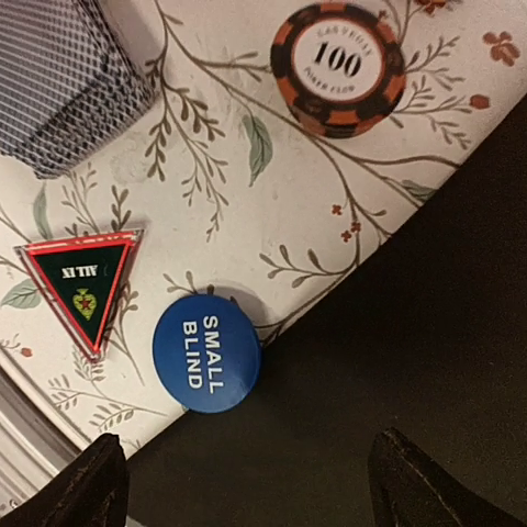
Input: A tray lid slides in from the camera's right side. Which is hidden first: the round blue button @ [205, 340] or the red-and-black triangular plaque?
Output: The round blue button
Input: To centre the red-and-black triangular plaque by trimming the frame, which side should I trim, left or right?
Output: Right
